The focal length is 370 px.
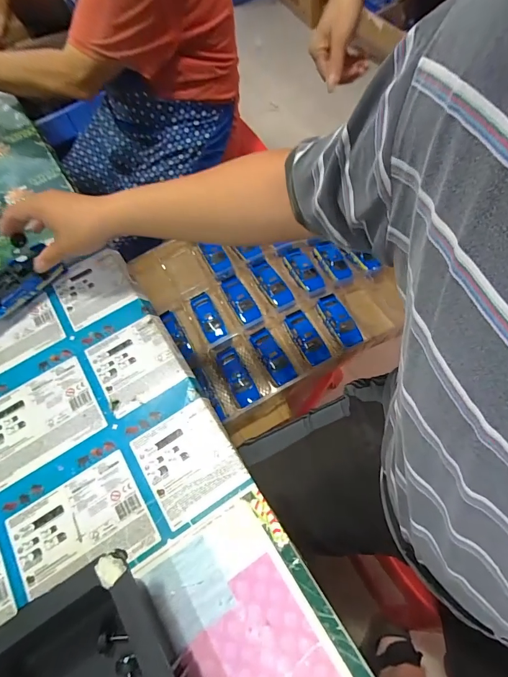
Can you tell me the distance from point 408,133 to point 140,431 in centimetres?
39.2

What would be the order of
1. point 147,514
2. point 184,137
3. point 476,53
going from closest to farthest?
point 476,53, point 147,514, point 184,137

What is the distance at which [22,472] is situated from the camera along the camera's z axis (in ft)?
1.423

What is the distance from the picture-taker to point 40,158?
0.732 meters

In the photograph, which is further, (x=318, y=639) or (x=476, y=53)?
(x=318, y=639)

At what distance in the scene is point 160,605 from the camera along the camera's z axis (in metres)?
0.363

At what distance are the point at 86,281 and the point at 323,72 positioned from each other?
19.60 inches

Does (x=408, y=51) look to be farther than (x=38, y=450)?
No

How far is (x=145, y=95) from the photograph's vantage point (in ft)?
2.798

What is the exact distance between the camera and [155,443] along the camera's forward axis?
431 mm

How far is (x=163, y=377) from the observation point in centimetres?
46.9

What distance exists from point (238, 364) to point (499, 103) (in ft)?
2.170

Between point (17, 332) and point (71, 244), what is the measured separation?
6.33 inches

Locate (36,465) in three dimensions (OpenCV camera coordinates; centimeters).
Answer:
(-25.5, 14.9, 43.6)

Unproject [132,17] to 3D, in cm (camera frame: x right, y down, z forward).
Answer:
(-23.5, -62.1, 72.2)

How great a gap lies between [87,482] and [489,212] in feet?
1.458

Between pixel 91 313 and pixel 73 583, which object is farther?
pixel 91 313

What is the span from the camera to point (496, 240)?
18.3 cm

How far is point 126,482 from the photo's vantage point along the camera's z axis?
0.416 m

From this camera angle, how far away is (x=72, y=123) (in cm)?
118.1

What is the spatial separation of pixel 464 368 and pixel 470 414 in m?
0.029

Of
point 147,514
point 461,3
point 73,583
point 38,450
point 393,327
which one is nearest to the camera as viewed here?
point 461,3

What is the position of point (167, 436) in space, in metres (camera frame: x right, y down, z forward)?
(-0.100, 0.114, 0.434)
